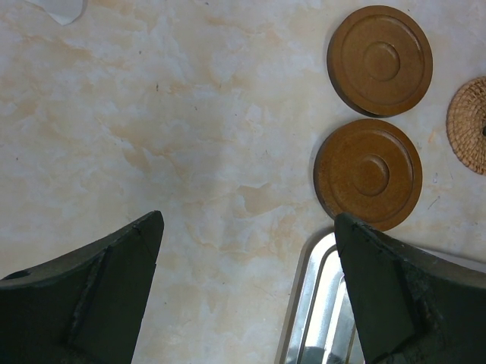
Input: Estimate how far from the lens the woven coaster at <466, 115> is. Measure in inches.
Output: 12.1 in.
Input: Does the dark wooden coaster at <367, 167> sit on the left-hand side of the gripper in this picture? Write 1 for yes and 0 for no.
Output: 0
Input: Along the line the hand is pointing, how far ahead of the fingertips does the dark wooden coaster at <367, 167> lie in inches?
Output: 4.5 in.
